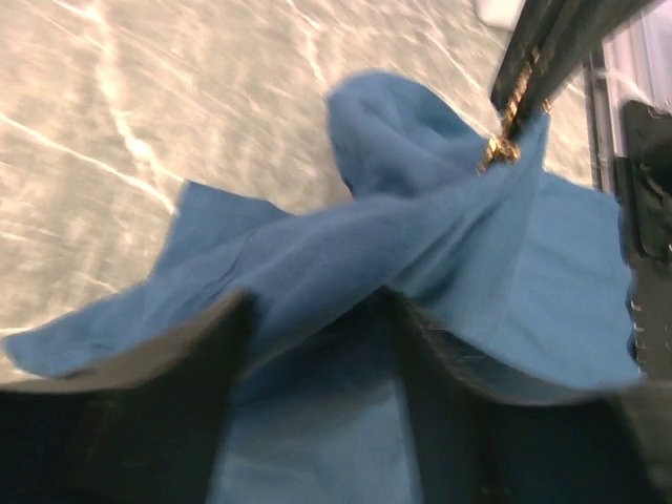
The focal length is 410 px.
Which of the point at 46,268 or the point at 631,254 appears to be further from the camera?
the point at 631,254

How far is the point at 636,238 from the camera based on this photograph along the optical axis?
414 millimetres

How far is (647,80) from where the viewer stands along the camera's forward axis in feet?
1.664

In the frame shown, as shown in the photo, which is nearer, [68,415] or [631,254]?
[68,415]

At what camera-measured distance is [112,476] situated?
6.5 cm

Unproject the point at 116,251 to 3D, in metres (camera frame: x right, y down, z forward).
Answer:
(-0.156, -0.002, 0.291)

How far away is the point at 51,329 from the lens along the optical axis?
260mm

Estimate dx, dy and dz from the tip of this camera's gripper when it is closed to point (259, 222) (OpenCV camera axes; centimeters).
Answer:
(-5.1, -4.3, 16.6)

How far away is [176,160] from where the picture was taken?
0.325 metres

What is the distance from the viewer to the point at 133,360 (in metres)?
0.085

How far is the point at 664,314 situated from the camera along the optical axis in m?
0.392

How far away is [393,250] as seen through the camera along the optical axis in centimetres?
12.0

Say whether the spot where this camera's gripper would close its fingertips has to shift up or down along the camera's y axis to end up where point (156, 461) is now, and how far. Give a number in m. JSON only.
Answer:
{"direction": "down", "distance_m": 0.021}

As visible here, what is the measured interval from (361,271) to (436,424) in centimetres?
5.2

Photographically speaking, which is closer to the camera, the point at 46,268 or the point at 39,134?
the point at 46,268

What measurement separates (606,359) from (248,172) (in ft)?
1.140

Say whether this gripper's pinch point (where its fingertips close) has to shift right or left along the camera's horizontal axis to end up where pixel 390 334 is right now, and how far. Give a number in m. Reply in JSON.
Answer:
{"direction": "right", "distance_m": 0.028}

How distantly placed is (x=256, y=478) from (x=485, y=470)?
21.5cm

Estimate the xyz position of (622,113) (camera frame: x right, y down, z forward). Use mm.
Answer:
(332, -163, 470)

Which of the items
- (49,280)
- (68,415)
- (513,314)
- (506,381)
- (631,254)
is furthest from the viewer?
(631,254)

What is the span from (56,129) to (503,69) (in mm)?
332

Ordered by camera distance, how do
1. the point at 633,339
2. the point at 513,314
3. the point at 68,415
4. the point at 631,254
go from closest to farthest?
the point at 68,415 → the point at 513,314 → the point at 633,339 → the point at 631,254

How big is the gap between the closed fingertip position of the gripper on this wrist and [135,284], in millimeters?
191

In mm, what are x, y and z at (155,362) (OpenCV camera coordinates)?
(-36, 22, 83)

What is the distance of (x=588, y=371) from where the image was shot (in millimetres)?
348

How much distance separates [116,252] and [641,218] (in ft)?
1.601

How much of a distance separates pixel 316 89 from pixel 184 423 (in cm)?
34.9
